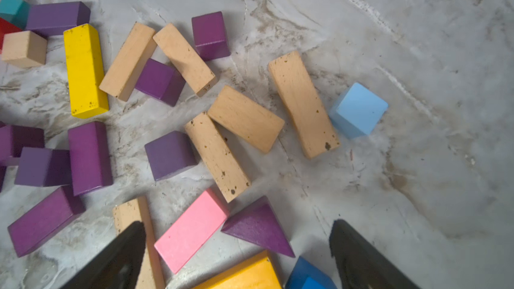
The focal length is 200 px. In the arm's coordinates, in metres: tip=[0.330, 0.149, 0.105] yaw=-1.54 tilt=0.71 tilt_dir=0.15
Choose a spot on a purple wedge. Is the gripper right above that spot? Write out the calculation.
Purple wedge: pixel (259, 230)
Going straight down, the gripper lands at: (249, 204)
Error right in the image ≈ 0.008 m
Error up in the image ≈ -0.014 m
Image right, in the arm's axes = (cos(yaw), sin(yaw)) = (cos(-1.54), sin(-1.54)) = (0.031, -1.000)
Image up, in the arm's axes = (-sin(yaw), cos(yaw)) = (1.000, 0.031)
Move = error right × image right + error up × image up = 0.008 × (0.031, -1.000) + (-0.014) × (1.000, 0.031) = (-0.014, -0.008) m
Goal = tip + move = (0.330, 0.149) + (-0.014, -0.008) = (0.316, 0.141) m
Distance to move = √((-0.014)² + (-0.008)²) = 0.016 m
Lined up (within 0.02 m)? 0.016 < 0.02, so yes
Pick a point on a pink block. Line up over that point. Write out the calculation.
Pink block: pixel (191, 230)
Going straight down, the gripper lands at: (249, 204)
Error right in the image ≈ -0.048 m
Error up in the image ≈ -0.020 m
Image right, in the arm's axes = (cos(yaw), sin(yaw)) = (cos(-1.54), sin(-1.54)) = (0.031, -1.000)
Image up, in the arm's axes = (-sin(yaw), cos(yaw)) = (1.000, 0.031)
Move = error right × image right + error up × image up = -0.048 × (0.031, -1.000) + (-0.020) × (1.000, 0.031) = (-0.021, 0.047) m
Goal = tip + move = (0.330, 0.149) + (-0.021, 0.047) = (0.309, 0.196) m
Distance to move = √((-0.021)² + 0.047²) = 0.051 m
Lined up to begin with (within 0.02 m)? 0.051 ≥ 0.02, so no
